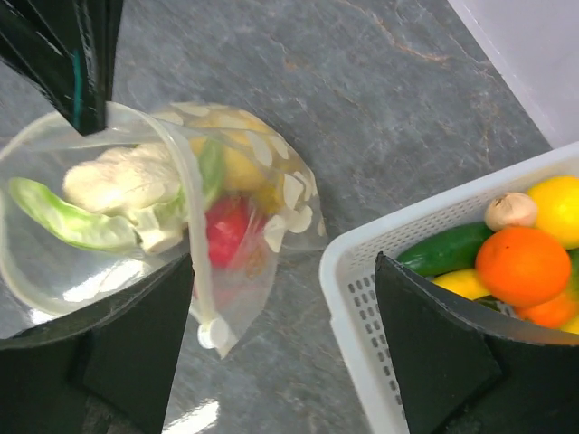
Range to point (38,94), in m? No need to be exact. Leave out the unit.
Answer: 0.42
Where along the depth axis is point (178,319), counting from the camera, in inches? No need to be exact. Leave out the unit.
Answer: 5
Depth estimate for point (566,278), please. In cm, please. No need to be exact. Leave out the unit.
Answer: 31
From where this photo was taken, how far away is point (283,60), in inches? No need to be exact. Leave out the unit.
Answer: 18
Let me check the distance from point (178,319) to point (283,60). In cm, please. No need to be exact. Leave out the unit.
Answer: 41
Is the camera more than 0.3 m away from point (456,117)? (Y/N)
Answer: Y
